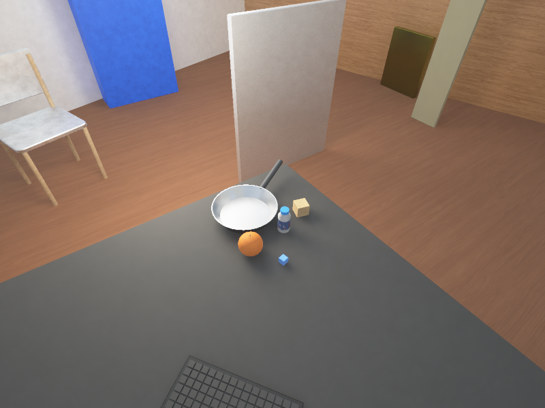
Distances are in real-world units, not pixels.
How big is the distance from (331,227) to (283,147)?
54.57 inches

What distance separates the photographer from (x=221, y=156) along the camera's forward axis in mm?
2678

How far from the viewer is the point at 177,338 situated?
2.793ft

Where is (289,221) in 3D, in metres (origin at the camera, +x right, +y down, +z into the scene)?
(0.057, 0.060, 1.103)

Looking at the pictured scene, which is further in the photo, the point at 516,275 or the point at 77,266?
the point at 516,275

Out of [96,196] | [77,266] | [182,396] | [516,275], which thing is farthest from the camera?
[96,196]

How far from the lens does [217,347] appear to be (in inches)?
32.97

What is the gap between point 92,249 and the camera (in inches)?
41.96

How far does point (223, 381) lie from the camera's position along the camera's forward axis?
76.4 centimetres

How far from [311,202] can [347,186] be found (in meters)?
1.236

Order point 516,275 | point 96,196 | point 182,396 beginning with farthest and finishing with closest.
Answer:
point 96,196 → point 516,275 → point 182,396

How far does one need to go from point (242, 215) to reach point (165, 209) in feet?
3.910

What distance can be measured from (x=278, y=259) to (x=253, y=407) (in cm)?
42.1

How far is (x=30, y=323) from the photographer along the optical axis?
0.876 m

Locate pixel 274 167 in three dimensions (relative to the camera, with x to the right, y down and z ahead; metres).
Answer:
(0.007, -0.148, 1.305)

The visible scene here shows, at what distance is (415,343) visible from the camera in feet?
2.798

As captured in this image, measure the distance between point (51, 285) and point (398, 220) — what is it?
6.345 feet

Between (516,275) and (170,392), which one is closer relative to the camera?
(170,392)

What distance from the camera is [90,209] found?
219.0 cm

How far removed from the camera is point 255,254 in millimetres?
1027

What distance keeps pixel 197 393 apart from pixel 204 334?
148mm

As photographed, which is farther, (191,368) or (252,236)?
(252,236)

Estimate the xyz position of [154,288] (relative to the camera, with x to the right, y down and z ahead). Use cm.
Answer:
(-35.2, 25.4, 96.1)
